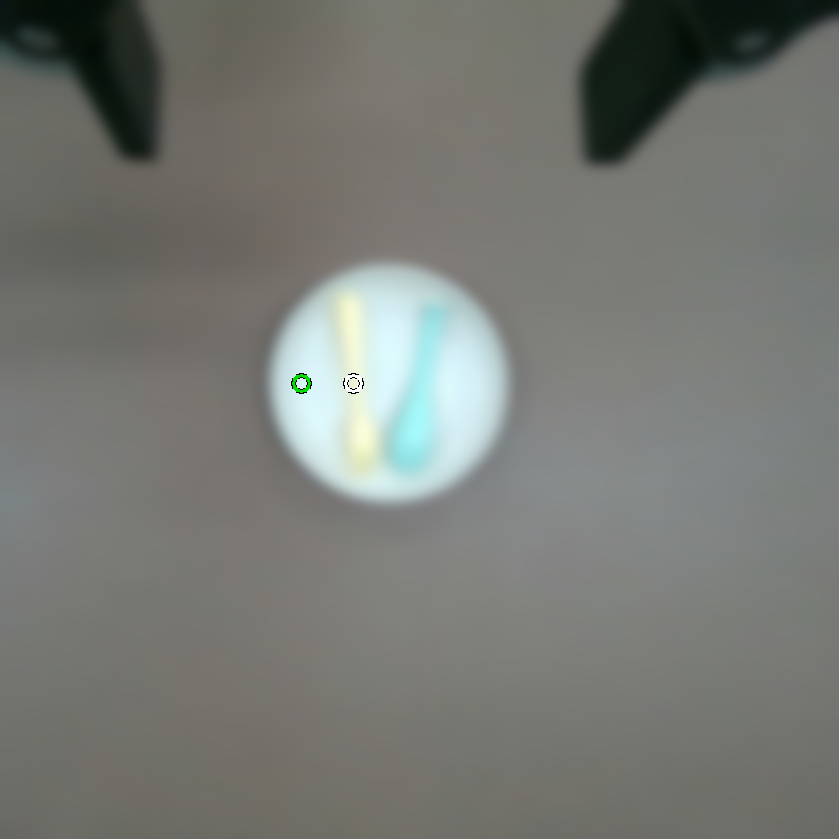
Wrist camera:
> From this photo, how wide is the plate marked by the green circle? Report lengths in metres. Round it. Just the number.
0.20
